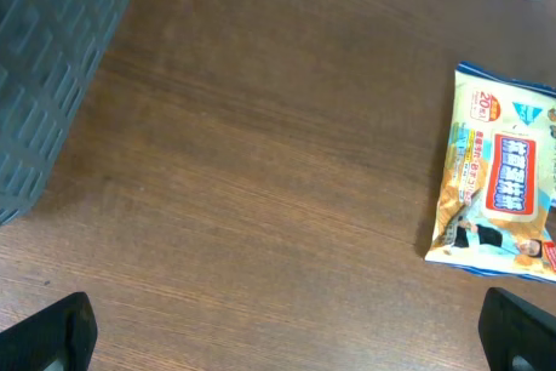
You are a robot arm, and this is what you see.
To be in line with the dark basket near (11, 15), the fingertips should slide 13.2 centimeters left.
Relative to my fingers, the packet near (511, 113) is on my right.
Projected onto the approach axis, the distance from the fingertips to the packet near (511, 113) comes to 32.7 centimeters.
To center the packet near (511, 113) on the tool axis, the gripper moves 23.3 centimeters right and 5.2 centimeters down.
